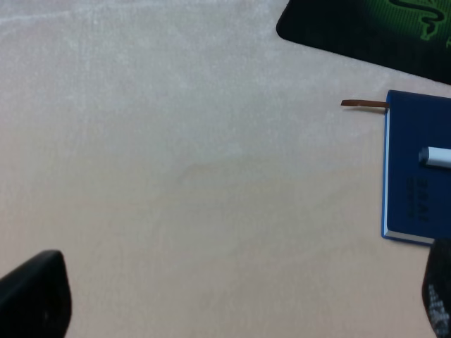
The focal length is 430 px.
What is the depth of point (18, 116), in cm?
43.3
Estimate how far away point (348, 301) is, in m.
0.334
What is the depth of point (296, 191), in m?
0.384
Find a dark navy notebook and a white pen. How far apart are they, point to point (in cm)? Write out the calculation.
Dark navy notebook: pixel (417, 189), depth ≈ 36.6 cm
White pen: pixel (431, 156), depth ≈ 36.8 cm
Difference in the image plane ≈ 3.1 cm
Depth difference = 36.8 - 36.6 = 0.2 cm
Straight-line distance = √(difference in the image plane² + depth difference²) = √(3.1² + 0.2²) = 3.1 cm
